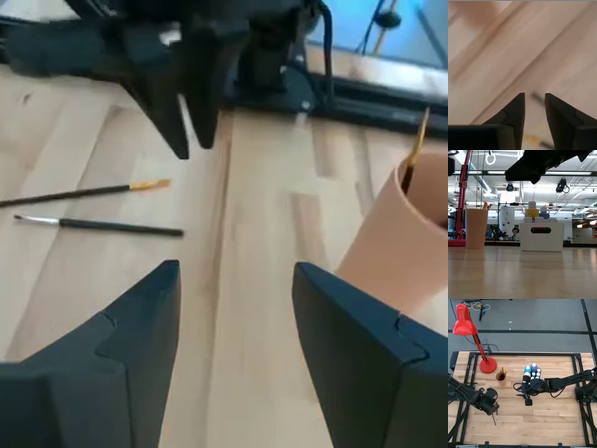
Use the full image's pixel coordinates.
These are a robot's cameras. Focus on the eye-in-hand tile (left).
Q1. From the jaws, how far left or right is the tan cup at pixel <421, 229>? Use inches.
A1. right 4.2

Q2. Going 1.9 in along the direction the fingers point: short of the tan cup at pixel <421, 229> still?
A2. Yes.

